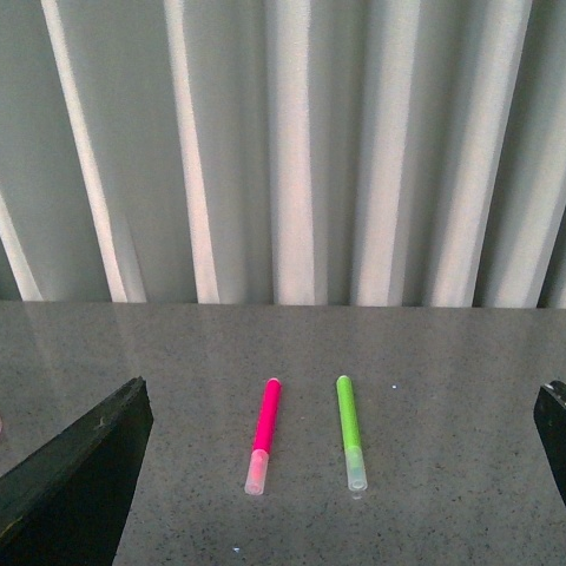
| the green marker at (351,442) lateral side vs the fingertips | Right. |
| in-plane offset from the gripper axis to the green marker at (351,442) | Right 4.1 cm, then down 26.3 cm. |
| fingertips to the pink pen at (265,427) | 35.8 cm. |
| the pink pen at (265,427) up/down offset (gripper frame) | Down 26.3 cm. |
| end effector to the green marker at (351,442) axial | 22.2 cm. |
